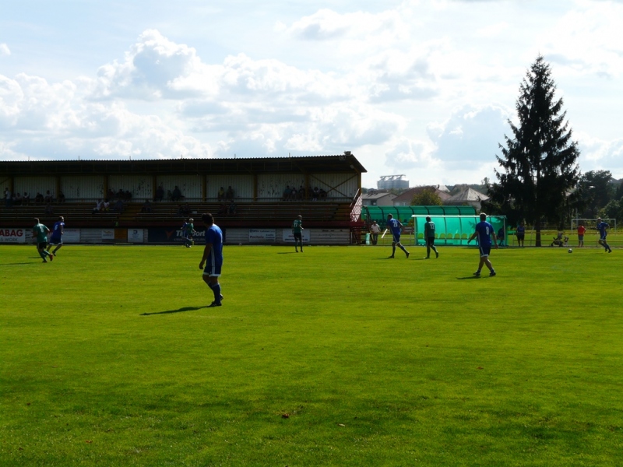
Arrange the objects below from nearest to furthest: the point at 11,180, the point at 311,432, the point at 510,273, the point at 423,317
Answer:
the point at 311,432, the point at 423,317, the point at 510,273, the point at 11,180

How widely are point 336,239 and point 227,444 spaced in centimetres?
5235

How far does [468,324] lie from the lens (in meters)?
13.7

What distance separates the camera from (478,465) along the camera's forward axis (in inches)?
250

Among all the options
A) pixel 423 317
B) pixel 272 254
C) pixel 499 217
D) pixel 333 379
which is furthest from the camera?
pixel 499 217

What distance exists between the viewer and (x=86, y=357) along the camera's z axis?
10523 millimetres

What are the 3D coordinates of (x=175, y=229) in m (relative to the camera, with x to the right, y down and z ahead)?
(-11.15, -0.35, 61.34)

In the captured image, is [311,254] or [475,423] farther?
[311,254]

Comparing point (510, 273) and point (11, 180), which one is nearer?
point (510, 273)

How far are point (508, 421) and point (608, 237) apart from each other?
68.8 m

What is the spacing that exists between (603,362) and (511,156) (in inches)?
2290

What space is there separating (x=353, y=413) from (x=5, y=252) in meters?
39.4

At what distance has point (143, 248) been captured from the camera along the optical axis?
49.9m

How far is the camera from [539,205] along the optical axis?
64562 mm

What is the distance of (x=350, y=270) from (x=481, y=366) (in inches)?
699

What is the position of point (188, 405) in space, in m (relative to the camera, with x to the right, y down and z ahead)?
(-1.33, 1.86, 8.08)

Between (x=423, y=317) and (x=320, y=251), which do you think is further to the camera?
(x=320, y=251)

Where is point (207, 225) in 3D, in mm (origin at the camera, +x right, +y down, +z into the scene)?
(-2286, -180, 16438)

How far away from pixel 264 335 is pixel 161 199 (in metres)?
58.4

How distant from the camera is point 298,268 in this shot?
1126 inches

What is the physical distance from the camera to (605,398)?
8219 millimetres

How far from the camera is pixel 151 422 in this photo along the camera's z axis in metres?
7.57

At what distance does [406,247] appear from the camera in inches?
2085
